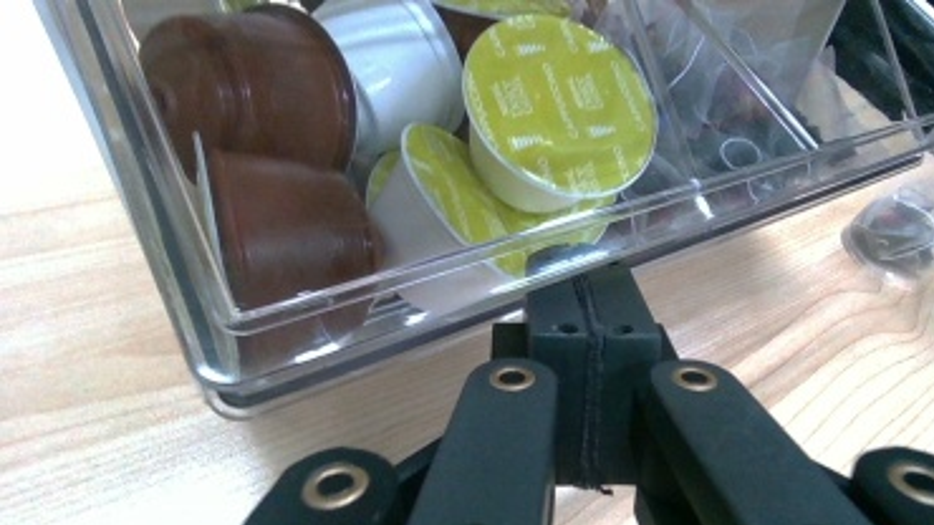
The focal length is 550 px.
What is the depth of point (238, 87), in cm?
12.1
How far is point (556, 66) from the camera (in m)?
0.142
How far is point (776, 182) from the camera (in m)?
0.207
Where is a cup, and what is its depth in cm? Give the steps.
Location: (387, 31)
Opposite edges: (353, 78), (454, 44)
Span in pixels = √((454 - 353)² + (78 - 44)²) = 107 px
Physical span ≈ 2.8 cm
Depth = focal length × physical span / span in pixels = 550 × 2.8 / 107 = 14.4 cm
